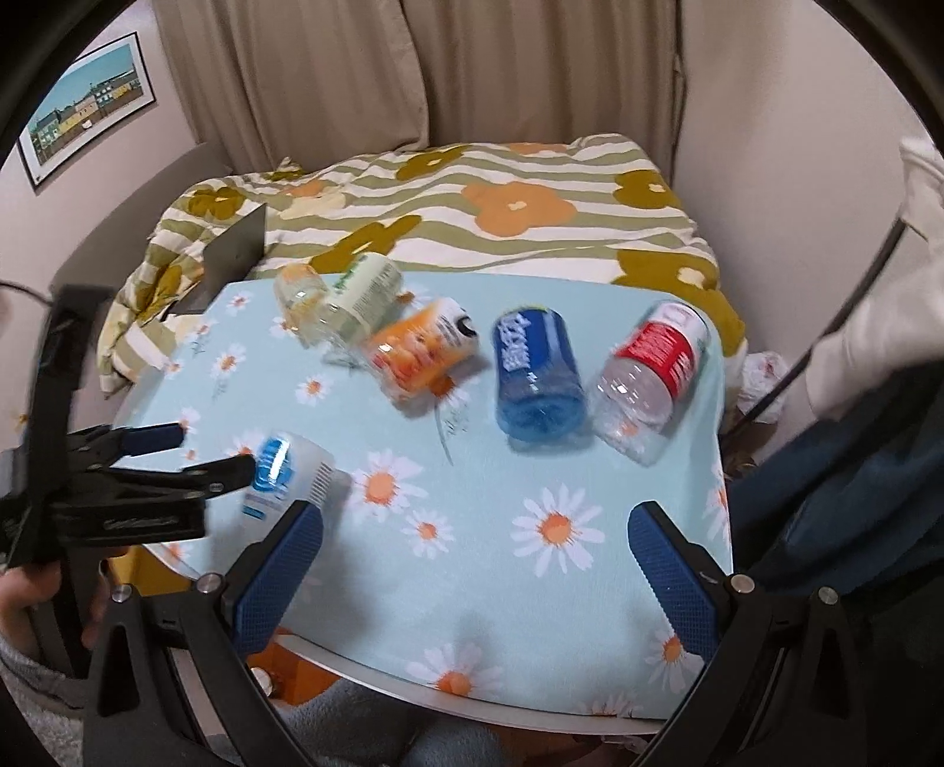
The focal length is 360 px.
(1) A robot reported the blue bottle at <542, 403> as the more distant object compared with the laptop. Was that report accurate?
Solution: no
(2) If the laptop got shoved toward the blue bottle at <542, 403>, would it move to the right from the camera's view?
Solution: yes
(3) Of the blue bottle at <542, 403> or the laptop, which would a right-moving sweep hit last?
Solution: the blue bottle
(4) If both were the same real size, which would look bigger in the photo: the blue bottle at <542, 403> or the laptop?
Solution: the blue bottle
